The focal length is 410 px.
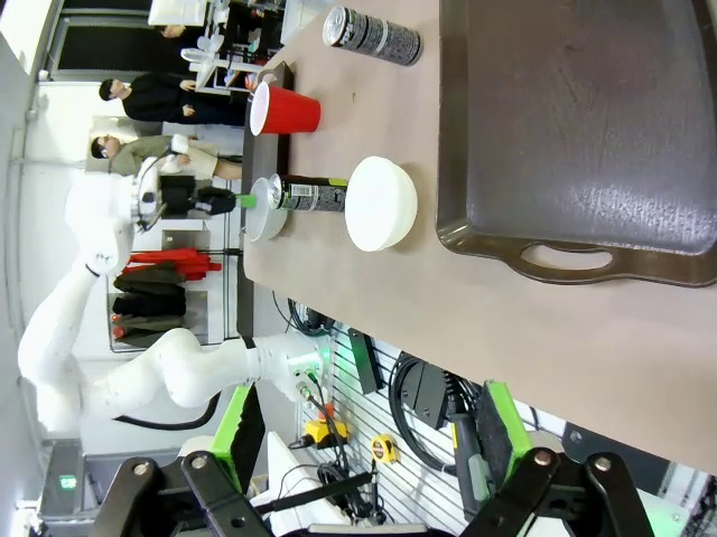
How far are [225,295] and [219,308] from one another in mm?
152

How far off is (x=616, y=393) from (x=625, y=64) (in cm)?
25.7

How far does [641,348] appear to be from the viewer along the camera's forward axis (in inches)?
9.77

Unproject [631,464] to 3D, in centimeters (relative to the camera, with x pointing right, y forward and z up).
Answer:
(31.0, 35.3, -21.4)

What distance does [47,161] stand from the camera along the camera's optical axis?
114.09 inches

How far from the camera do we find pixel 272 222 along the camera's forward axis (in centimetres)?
81.6

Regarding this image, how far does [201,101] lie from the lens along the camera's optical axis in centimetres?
287.3

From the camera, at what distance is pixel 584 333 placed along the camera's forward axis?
292mm

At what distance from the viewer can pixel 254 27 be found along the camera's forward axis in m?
2.64

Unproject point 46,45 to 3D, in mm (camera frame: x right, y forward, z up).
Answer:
(-3034, 2588, 2250)

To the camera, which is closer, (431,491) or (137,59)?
(431,491)

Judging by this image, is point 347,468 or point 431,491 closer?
point 431,491

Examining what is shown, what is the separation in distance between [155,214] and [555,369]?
631mm

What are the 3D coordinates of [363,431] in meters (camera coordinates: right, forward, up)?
(0.009, 0.864, -0.345)

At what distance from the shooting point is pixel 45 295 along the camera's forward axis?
3.07 meters

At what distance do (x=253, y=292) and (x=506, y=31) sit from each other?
4024mm

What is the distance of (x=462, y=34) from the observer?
0.38m

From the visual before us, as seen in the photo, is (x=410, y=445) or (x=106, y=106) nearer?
(x=410, y=445)

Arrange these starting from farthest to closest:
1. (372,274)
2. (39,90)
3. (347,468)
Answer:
(39,90)
(347,468)
(372,274)

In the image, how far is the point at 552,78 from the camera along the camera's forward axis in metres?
0.29

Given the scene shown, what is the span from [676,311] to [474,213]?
0.22 metres

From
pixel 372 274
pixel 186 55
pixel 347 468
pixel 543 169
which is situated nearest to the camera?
pixel 543 169

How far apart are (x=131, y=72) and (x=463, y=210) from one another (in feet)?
13.48
